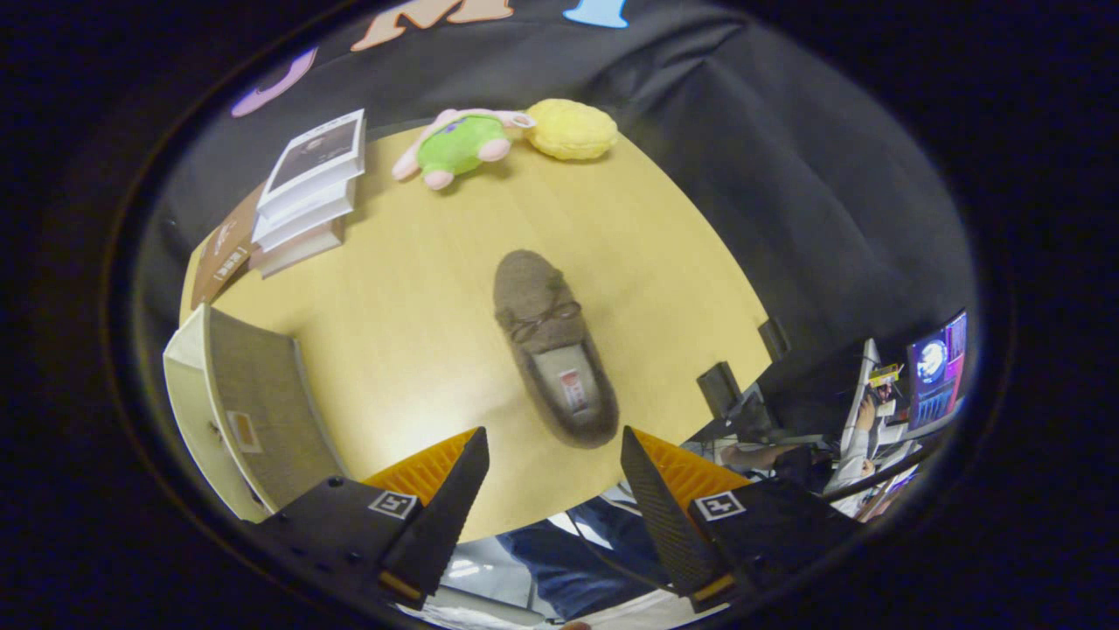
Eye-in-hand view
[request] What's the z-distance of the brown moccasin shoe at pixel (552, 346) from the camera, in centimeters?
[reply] 25 centimeters
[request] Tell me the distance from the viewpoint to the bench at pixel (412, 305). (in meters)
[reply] 0.30 meters
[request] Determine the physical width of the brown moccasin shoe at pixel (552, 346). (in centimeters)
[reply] 7 centimeters
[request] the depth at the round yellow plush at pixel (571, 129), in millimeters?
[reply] 356 millimeters
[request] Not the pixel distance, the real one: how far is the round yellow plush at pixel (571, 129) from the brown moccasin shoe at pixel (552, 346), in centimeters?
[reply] 40 centimeters
